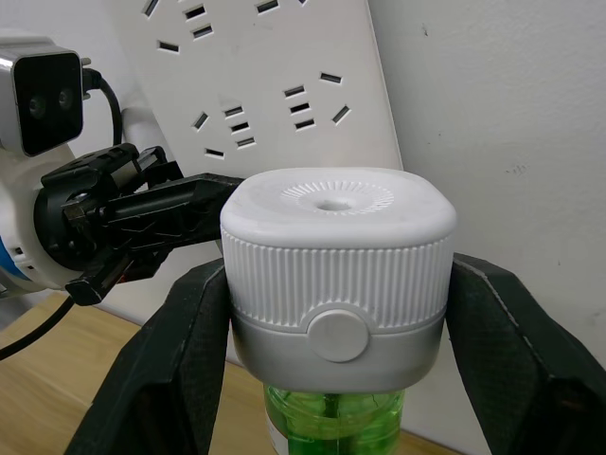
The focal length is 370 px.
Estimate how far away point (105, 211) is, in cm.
16.6
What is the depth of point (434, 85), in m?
0.154
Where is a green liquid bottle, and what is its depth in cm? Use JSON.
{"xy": [333, 421], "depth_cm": 9.7}
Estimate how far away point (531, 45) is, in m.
0.134
